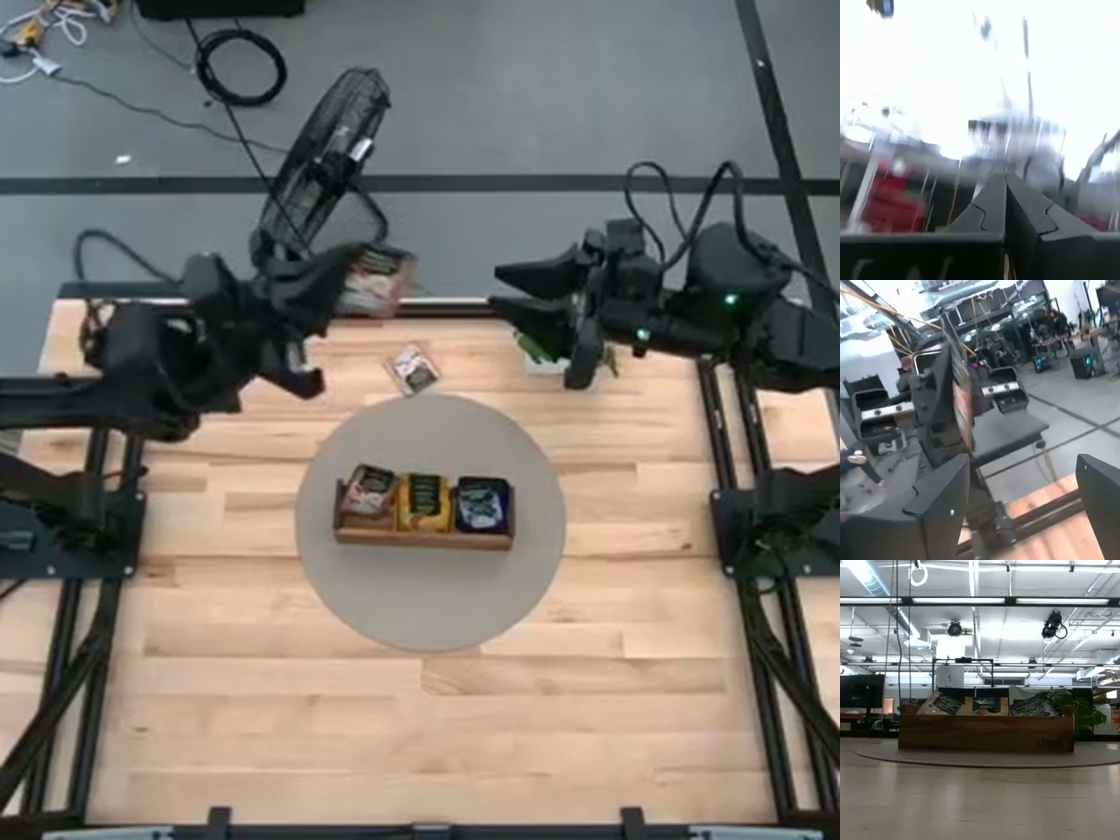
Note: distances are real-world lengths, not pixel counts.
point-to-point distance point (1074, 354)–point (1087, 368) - 0.40m
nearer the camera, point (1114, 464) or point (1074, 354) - Point (1114, 464)
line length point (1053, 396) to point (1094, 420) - 1.69m
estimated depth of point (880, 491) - 3.49m
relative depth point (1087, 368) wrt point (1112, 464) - 2.66m
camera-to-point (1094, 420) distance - 3.12m
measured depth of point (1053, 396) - 4.74m
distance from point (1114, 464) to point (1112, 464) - 0.02m
